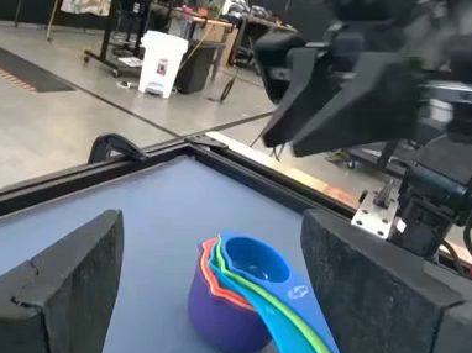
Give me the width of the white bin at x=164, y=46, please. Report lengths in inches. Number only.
14.2
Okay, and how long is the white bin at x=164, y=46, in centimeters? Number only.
60.1
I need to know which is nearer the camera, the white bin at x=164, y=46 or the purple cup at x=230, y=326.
purple cup
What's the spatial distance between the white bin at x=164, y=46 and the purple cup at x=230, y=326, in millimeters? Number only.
3857
